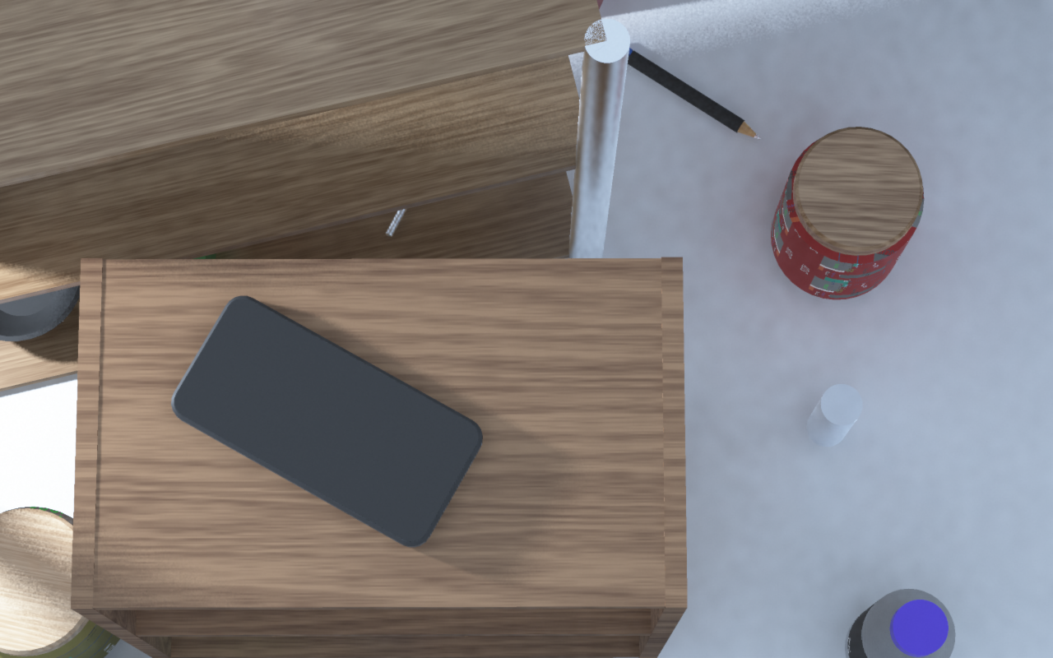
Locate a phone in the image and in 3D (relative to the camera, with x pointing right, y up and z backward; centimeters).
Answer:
(327, 421), at (-9.5, -4.4, -134.3)

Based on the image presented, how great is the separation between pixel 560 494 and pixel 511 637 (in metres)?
0.306

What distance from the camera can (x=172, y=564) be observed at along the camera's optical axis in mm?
1338

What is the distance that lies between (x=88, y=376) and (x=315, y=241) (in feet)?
1.131

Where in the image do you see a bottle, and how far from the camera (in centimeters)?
(902, 628), 150.6 centimeters

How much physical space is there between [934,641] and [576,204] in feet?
1.008

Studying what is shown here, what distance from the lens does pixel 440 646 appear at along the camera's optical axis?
1631 mm

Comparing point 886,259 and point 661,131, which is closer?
point 886,259

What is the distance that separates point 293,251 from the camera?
167.9 cm

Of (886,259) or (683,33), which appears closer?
(886,259)

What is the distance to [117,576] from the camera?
133.7cm

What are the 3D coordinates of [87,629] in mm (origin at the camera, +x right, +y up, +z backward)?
(-242, -166, -1542)

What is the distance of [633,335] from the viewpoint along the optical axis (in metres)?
1.360

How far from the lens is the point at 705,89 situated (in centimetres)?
170.8

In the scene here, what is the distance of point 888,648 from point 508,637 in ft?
0.764

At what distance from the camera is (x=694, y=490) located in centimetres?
166.0

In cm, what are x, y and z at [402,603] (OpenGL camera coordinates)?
(-5.9, -13.1, -133.5)

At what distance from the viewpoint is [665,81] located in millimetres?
1700
